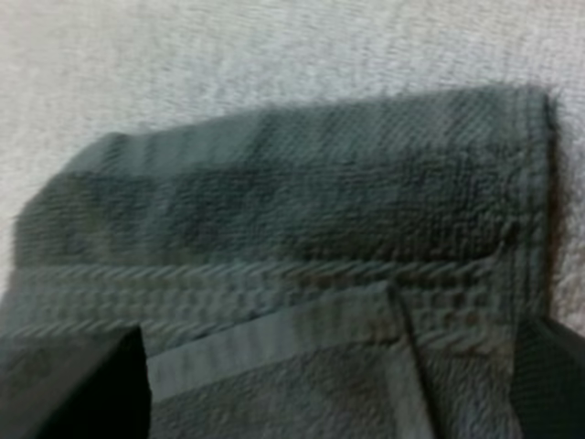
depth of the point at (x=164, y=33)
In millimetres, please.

207 mm

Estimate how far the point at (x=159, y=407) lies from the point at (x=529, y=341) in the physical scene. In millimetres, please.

109 mm

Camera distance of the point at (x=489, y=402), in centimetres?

14.6 cm

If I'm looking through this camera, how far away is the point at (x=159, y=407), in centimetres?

15.9 cm

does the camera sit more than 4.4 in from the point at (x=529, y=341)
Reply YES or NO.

NO

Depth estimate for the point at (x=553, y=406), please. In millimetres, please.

81 mm

